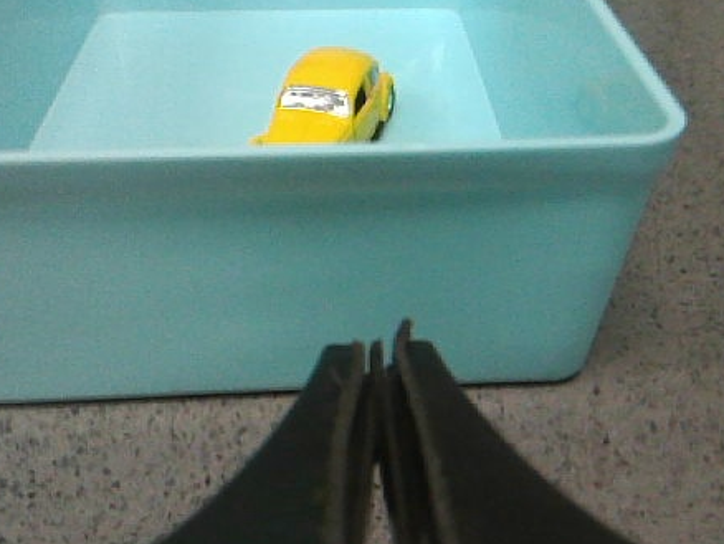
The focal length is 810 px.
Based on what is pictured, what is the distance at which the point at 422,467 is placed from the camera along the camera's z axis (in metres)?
0.09

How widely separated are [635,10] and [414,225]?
0.36m

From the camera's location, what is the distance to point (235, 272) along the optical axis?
8.64 inches

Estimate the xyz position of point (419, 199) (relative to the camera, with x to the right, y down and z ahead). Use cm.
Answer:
(1.4, -1.8, 20.2)

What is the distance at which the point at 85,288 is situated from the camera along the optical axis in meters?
0.22

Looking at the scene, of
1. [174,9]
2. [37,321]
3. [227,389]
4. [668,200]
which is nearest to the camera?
[37,321]

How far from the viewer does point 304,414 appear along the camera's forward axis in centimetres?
9.7

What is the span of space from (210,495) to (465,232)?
0.315ft

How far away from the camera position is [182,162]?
0.622 ft

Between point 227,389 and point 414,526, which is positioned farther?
point 227,389

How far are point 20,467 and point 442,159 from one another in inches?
6.13

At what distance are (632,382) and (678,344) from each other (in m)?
0.03

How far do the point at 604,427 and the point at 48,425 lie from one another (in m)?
0.17

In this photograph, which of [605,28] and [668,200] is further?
[668,200]

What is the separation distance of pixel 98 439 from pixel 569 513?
8.14 inches

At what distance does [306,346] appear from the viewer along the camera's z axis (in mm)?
244

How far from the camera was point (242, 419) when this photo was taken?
0.842 feet

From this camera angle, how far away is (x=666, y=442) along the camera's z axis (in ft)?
0.82

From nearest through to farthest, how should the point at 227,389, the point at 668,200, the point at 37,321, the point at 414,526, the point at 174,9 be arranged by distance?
the point at 414,526 < the point at 37,321 < the point at 227,389 < the point at 668,200 < the point at 174,9

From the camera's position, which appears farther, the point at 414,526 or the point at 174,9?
the point at 174,9

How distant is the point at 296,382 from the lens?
25.8 cm

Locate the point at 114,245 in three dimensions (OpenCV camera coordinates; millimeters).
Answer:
(-63, -7, 210)

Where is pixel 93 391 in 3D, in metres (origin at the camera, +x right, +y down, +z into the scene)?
(-0.083, 0.036, 0.257)
